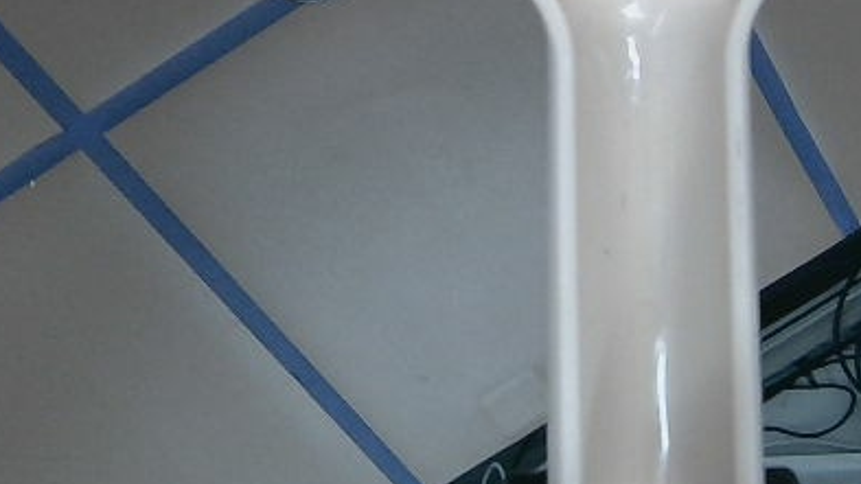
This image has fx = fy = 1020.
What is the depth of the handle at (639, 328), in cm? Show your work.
Physical size ≈ 2.6 cm
Opposite edges: (560, 330), (757, 326)
Apparent size = √((757 − 560)² + (330 − 326)²) = 197 px
Distance = focal length × physical size ÷ apparent size = 1020 × 2.6 ÷ 197 = 13.5 cm
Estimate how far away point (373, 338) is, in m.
0.449
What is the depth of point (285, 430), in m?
0.457
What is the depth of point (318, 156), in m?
0.412
